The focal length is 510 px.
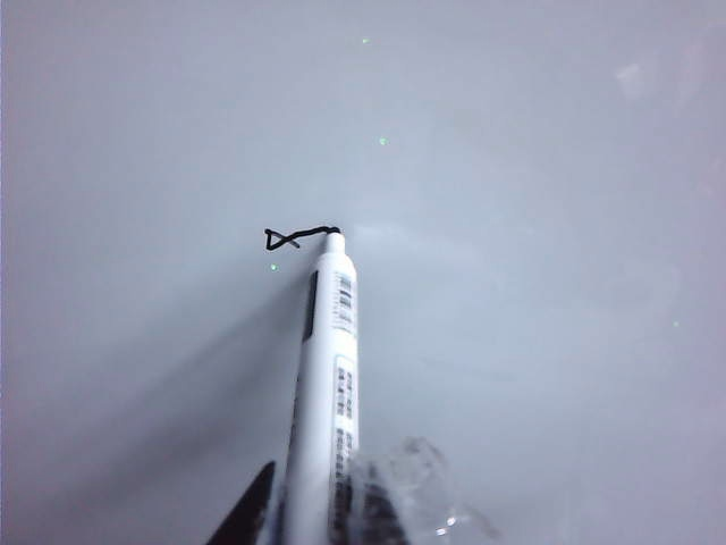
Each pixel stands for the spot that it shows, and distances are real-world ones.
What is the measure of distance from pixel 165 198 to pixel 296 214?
0.051 meters

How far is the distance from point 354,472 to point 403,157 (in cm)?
10.6

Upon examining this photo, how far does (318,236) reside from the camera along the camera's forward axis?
0.185m

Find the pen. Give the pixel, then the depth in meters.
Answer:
[323,386], 0.118 meters

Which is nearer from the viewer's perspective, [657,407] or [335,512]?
[335,512]

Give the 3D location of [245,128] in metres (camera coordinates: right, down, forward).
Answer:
(-0.043, -0.050, 0.181)

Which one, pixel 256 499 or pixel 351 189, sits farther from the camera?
pixel 351 189

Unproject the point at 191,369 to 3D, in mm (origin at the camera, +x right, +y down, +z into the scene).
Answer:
(-72, 40, 210)

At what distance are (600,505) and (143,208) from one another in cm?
19.8

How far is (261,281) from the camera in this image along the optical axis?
0.194m

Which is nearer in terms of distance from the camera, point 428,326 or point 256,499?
point 256,499

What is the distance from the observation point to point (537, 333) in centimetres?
17.4

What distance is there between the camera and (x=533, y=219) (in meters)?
0.165

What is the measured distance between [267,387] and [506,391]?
9.2cm

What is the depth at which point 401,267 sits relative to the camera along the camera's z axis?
0.588 feet

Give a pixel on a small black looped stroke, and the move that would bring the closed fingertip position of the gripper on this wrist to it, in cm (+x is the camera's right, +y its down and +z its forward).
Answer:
[293, 237], offset (-1.9, -4.9, 9.0)

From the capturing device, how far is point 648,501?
177 millimetres

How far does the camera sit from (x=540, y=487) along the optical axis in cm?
18.8

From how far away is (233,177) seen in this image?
186 millimetres
